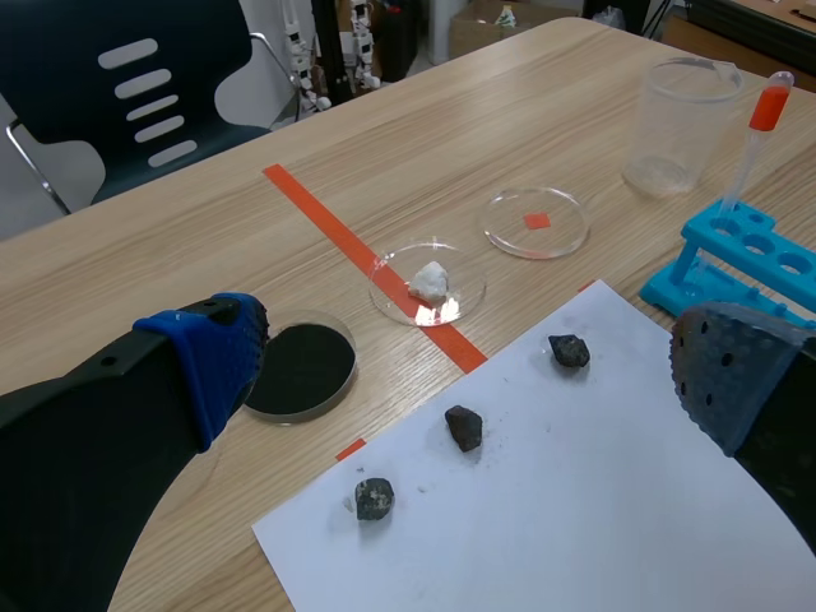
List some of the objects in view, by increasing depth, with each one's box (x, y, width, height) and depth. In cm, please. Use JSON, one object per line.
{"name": "dark gray rock", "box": [356, 478, 38, 42], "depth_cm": 26.7}
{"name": "white paper sheet", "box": [254, 283, 562, 329], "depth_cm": 29.3}
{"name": "dark gray rock", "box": [445, 405, 37, 48], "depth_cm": 29.7}
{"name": "blue test tube rack", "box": [640, 201, 176, 128], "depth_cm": 31.5}
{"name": "dark gray rock", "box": [548, 334, 42, 33], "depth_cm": 32.9}
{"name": "petri dish with black powder", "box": [246, 311, 110, 114], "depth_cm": 34.8}
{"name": "white rock", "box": [409, 261, 39, 42], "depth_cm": 38.1}
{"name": "clear glass petri dish", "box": [370, 237, 117, 89], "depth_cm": 39.4}
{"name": "clear plastic beaker", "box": [623, 57, 120, 139], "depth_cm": 39.8}
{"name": "clear glass petri dish", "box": [478, 187, 111, 73], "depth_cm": 43.7}
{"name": "black plastic chair", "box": [0, 0, 295, 214], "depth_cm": 94.5}

